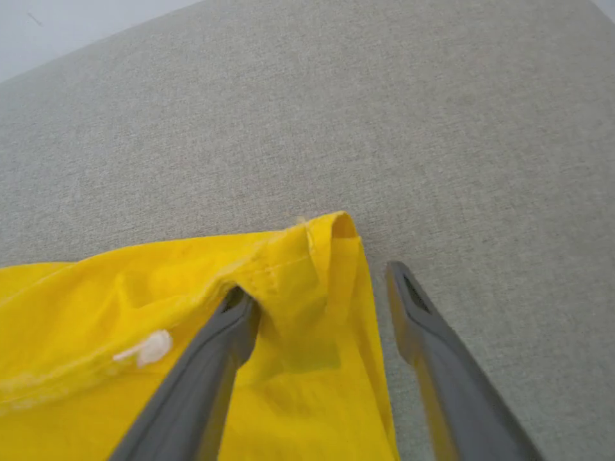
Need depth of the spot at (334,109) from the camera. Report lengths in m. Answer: It's about 0.199m away.
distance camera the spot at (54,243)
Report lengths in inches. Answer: Looks like 8.1in.
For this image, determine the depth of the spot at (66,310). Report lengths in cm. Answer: Depth: 17.1cm.
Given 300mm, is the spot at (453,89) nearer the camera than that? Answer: Yes.
